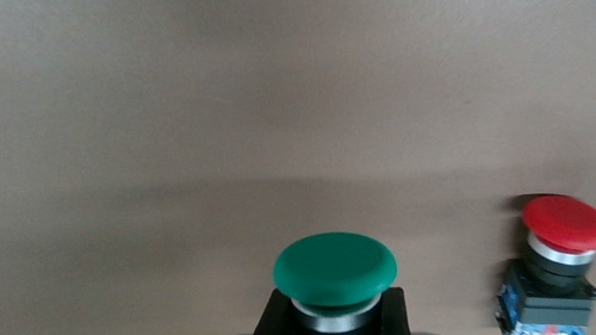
For my lab report, what is the width of the green button? Use inches. Number only.
1.5
Depth estimate for the green button, please. Use inches. Number only.
5.5
